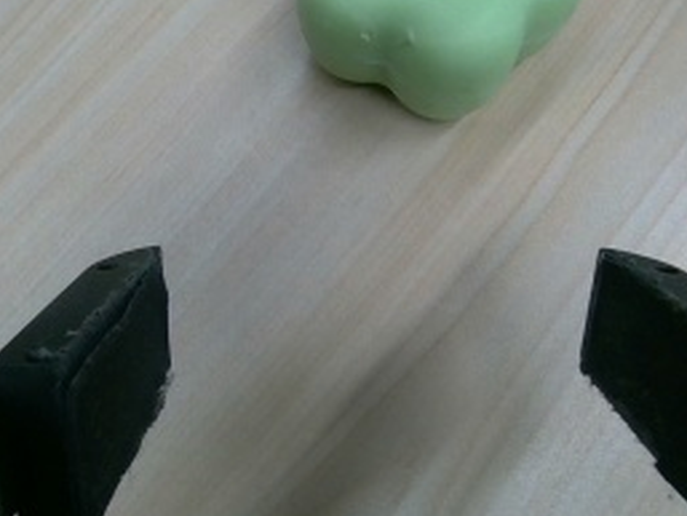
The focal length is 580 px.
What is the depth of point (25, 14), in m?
0.159
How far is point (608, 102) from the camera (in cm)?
14.9
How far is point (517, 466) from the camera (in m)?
0.130
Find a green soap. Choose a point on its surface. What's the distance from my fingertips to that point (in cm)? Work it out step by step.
Where the fingertips would meet: pixel (378, 279), depth ~ 11.2 cm
Green soap: pixel (434, 1), depth ~ 11.8 cm
Forward = object depth - fingertip depth = 11.8 - 11.2 = 0.6 cm
Right of the fingertips ~ 1.2 cm
Down from the fingertips ~ -5.6 cm
Total distance = sqrt(forward**2 + right**2 + down**2) = sqrt(0.6**2 + 1.2**2 + (-5.6)**2) = 5.8 cm
